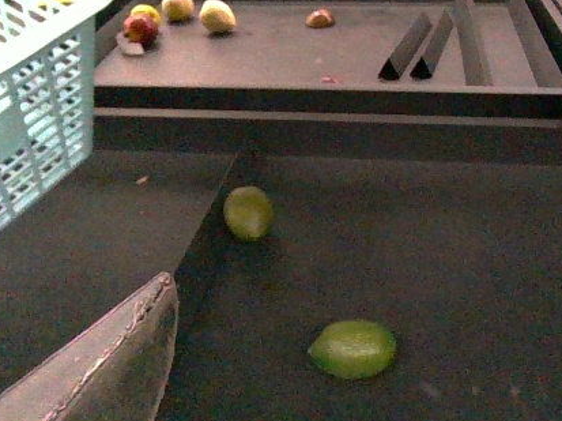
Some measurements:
From the jaws, how far left or right is the basket at (4, 131)?
A. 26.8 centimeters left B. 26.8 centimeters right
A
Along the line the hand is pointing, how far ahead of the fingertips does the basket at (4, 131) lie?
A. 28.5 centimeters B. 17.5 centimeters
A
